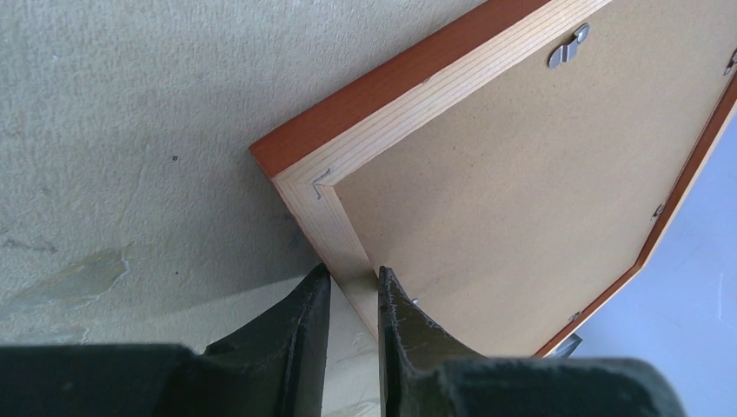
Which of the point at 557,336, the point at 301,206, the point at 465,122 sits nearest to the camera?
the point at 301,206

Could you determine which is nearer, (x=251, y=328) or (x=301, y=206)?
(x=251, y=328)

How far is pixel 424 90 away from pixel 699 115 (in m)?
0.29

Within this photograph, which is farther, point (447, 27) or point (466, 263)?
point (466, 263)

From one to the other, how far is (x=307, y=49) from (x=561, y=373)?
0.09 meters

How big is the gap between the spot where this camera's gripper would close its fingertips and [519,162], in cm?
8.9

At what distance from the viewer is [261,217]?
4.76 inches

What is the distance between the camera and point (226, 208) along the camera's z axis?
11.2 cm

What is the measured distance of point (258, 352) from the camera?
0.07m

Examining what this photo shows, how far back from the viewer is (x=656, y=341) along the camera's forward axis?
531 millimetres

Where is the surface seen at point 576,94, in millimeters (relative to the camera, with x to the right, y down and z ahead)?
(89, -52, 162)

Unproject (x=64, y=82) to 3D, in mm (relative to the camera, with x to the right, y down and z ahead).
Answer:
(-63, -26, 75)

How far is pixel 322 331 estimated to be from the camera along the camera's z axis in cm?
8.3

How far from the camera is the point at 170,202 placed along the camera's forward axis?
102mm

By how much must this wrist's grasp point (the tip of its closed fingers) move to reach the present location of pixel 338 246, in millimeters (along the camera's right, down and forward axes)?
(-4, -13, -27)

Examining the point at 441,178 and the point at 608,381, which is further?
the point at 441,178

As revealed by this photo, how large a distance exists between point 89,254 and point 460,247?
145 millimetres

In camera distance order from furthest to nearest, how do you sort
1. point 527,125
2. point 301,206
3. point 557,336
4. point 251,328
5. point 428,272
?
1. point 557,336
2. point 428,272
3. point 527,125
4. point 301,206
5. point 251,328

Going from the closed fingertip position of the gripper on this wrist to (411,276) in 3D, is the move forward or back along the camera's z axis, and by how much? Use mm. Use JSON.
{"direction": "forward", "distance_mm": 25}

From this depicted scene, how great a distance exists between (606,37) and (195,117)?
0.517 feet

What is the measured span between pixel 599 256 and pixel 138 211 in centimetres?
37.8

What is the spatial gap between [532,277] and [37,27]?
0.28 meters

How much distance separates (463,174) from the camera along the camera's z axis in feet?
0.49

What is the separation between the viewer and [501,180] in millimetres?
168

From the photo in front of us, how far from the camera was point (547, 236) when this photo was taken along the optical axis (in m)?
0.24

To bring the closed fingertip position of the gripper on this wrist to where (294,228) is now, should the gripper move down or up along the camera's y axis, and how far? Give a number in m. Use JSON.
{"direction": "up", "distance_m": 0.018}

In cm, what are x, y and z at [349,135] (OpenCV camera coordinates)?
(-0.6, -2.0, 9.9)
